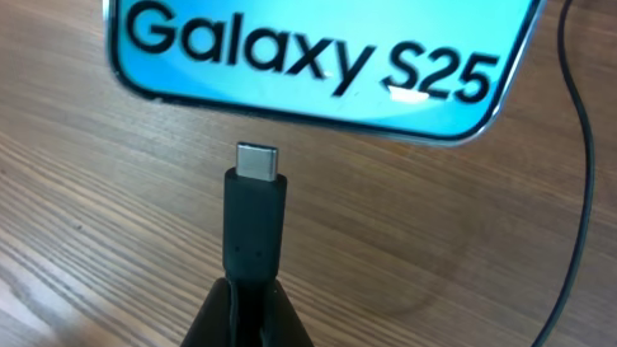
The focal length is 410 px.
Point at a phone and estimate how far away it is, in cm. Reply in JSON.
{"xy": [333, 22], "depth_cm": 6.7}
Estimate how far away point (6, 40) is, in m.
0.44
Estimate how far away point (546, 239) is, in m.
0.30
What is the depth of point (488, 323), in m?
0.30
